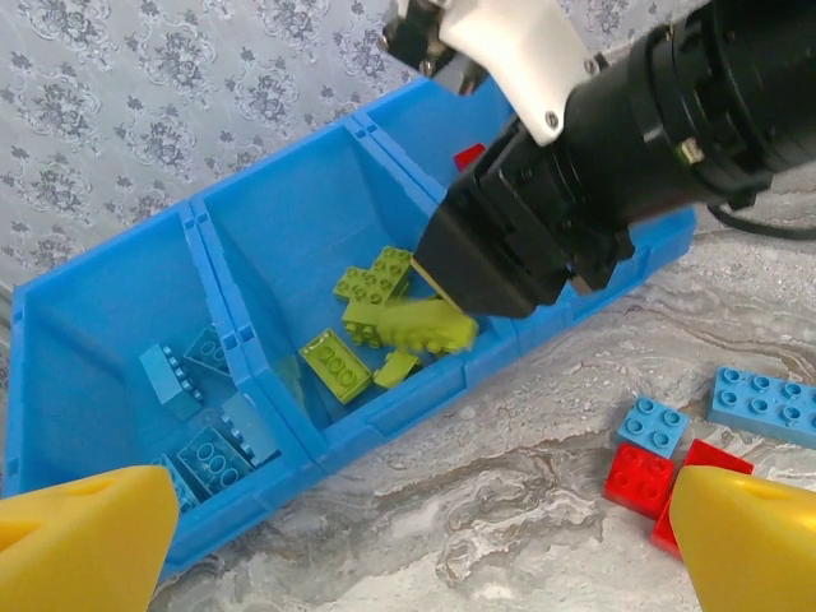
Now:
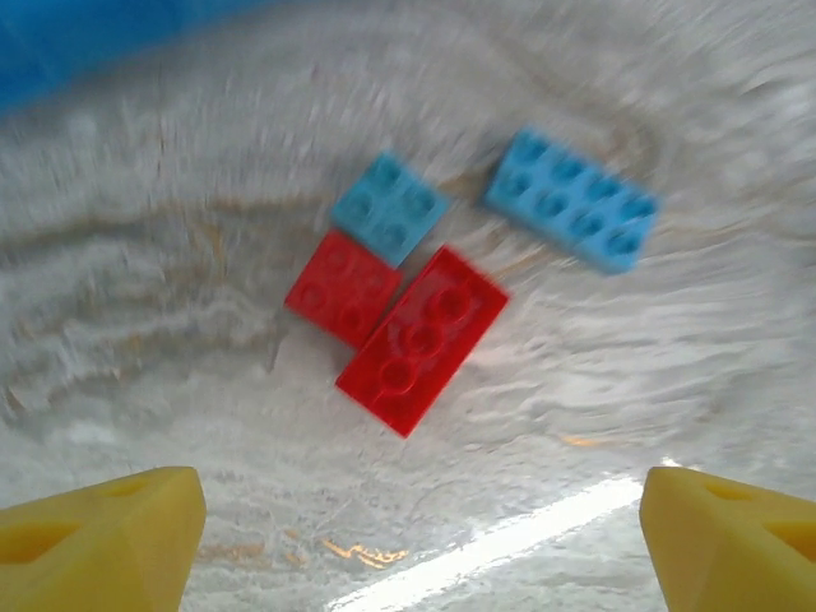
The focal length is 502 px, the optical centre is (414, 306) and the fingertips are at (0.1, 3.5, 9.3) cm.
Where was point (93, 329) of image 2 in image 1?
[489, 523]
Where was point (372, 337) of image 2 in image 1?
[667, 503]
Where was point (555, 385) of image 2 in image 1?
out of view
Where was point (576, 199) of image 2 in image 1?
[775, 399]
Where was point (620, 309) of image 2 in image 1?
out of view
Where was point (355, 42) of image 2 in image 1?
[599, 346]
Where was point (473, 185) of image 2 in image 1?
[698, 407]
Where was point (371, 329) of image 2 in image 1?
[664, 498]
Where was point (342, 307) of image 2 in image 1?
[641, 485]
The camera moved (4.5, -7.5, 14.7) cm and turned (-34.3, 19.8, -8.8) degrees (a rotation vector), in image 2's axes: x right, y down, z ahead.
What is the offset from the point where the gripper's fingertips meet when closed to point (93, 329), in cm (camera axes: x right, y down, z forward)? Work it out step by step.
Match in image 1: (489, 523)
Lens distortion: small
With the camera's turn undone = (489, 523) rotated by (34.3, -19.8, 8.8) degrees = (300, 203)
Disparity in x = 300 - 93 = 207 px
Pixels from centre = 300 - 414 = -114 px
Depth = (focal length × move right - pixels from centre × move ahead) / disparity = (502 × 4.5 - (-114) × 14.7) / 207 = (2259 - (-1675.8)) / 207 = 3934.8 / 207 = 19.0 cm
Right of the camera ≈ -12.3 cm
Down from the camera ≈ 0.9 cm
From the fingertips = (right, down, depth) - fingertips = (-12.3, 0.9, 19.0) - (0.1, 3.5, 9.3) = (-12.4, -2.6, 9.7) cm
Between the fingers? no
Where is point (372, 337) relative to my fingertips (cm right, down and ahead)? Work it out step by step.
Match in image 1: (667, 503)
Lens distortion: small
With the camera's turn undone = (667, 503) rotated by (34.3, -19.8, 8.8) degrees = (458, 205)
Disparity in y = 205 - 337 = -132 px
Pixels from centre = 205 - 306 = -101 px
Depth = (focal length × move down - pixels from centre × move ahead) / disparity = (502 × (-7.5) - (-101) × 14.7) / (-132) = (-3765 - (-1484.7)) / (-132) = -2280.3 / (-132) = 17.3 cm
Right of the camera = (x - centre x) × depth / focal length = (372 - 414) × 17.3 / 502 = -1.4 cm
Down from the camera = (y - centre y) × depth / focal length = (337 - 306) × 17.3 / 502 = 1.1 cm
From the fingertips = (right, down, depth) - fingertips = (-1.4, 1.1, 17.3) - (0.1, 3.5, 9.3) = (-1.5, -2.4, 8.0) cm
Between the fingers? no
